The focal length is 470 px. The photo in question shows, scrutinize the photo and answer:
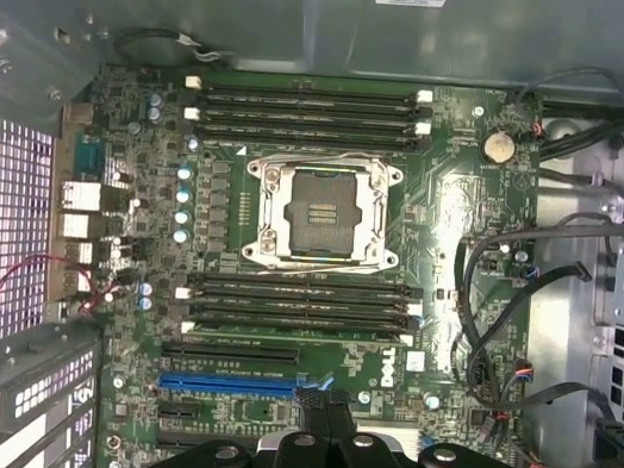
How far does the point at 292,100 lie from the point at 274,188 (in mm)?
61

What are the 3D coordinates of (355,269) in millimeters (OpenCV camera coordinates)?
(29, 24, 317)

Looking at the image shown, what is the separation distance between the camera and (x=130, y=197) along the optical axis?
31.5 centimetres

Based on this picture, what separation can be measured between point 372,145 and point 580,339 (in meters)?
0.205

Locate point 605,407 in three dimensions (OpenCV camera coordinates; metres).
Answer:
(0.199, 0.118, 0.320)

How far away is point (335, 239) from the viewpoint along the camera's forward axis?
0.315 m

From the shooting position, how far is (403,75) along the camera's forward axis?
1.018 ft

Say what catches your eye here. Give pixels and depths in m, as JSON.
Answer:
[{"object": "motherboard", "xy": [456, 195], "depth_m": 0.319}, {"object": "empty CPU socket", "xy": [322, 211], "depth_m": 0.315}]

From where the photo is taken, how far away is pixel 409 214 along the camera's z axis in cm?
31.9

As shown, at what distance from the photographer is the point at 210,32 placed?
261 millimetres

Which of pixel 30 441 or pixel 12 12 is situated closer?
pixel 12 12

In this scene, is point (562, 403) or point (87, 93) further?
point (562, 403)

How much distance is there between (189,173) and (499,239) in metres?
0.209

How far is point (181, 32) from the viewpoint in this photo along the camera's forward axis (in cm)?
26.3

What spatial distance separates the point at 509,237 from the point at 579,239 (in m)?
0.067

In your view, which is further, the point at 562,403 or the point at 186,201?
the point at 562,403

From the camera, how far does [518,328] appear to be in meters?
0.322

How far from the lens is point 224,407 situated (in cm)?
31.8
